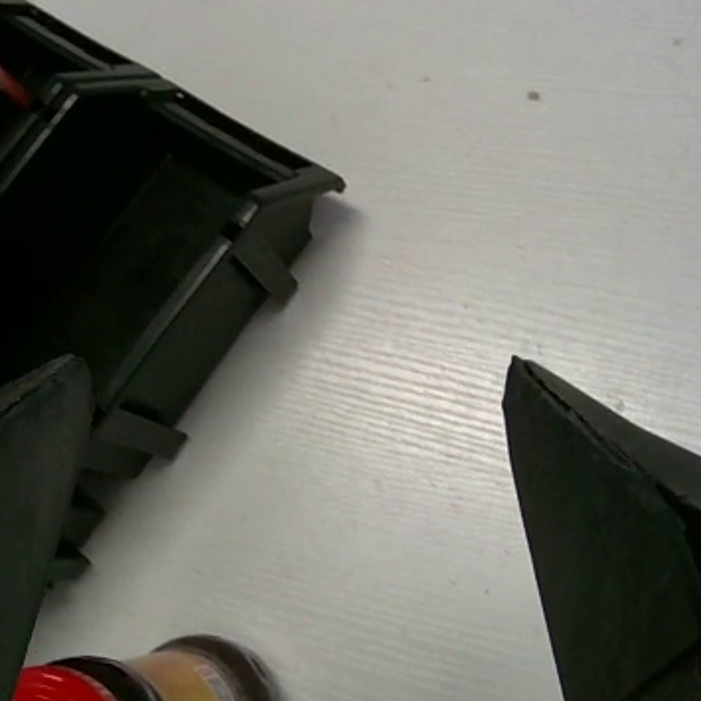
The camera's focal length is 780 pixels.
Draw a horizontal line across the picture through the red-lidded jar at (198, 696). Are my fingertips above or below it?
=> Above
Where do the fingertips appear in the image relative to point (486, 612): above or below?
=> Above
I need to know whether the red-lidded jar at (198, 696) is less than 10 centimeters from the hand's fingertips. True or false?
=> False
